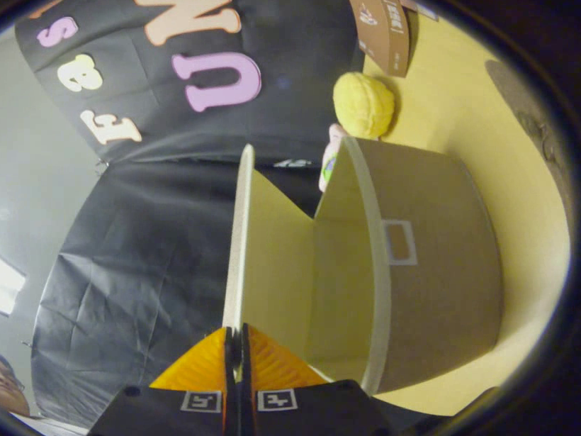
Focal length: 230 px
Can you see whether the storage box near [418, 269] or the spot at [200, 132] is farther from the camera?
The spot at [200, 132].
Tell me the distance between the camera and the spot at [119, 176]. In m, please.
0.986 metres.
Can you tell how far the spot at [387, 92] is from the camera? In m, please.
0.338 metres.
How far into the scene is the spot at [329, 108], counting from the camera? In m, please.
0.774 metres.
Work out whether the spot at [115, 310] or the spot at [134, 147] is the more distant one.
The spot at [134, 147].
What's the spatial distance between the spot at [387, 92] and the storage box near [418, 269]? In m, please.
0.375 metres.
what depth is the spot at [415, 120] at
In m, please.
0.333 metres.
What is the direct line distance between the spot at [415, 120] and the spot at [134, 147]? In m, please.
1.260 metres.
